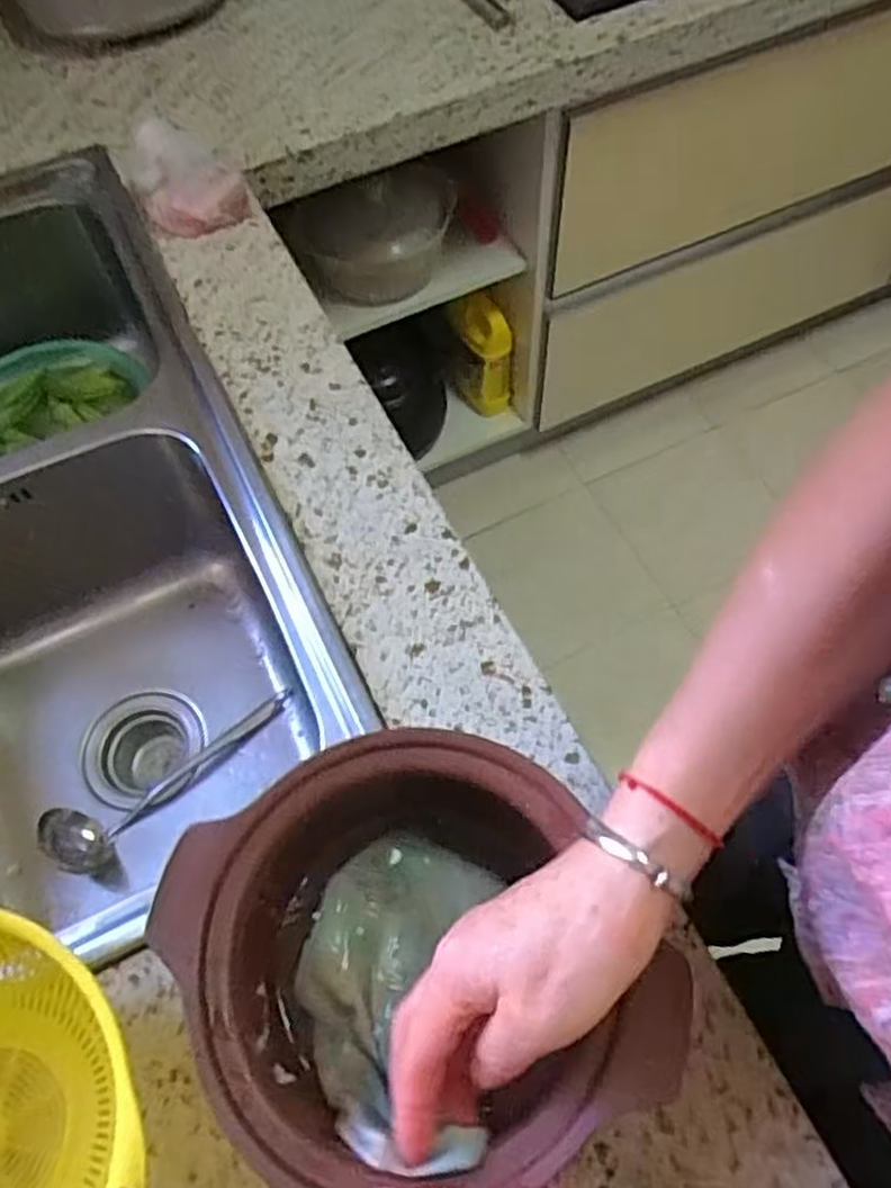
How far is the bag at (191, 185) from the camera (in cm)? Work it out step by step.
Edges: (133, 132), (250, 215)
Physical span ≈ 13.1 cm
Span in pixels = sqrt((250 - 133)^2 + (215 - 132)^2) = 143 px
Focal length ≈ 810 px
Distance from the camera = focal length * physical span / span in pixels = 810 * 13.1 / 143 = 74.2 cm
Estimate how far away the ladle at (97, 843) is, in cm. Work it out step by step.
Edges: (36, 835), (285, 706)
Physical span ≈ 24.8 cm
Span in pixels = sqrt((285 - 36)^2 + (835 - 706)^2) = 280 px
Distance from the camera = focal length * physical span / span in pixels = 810 * 24.8 / 280 = 71.7 cm
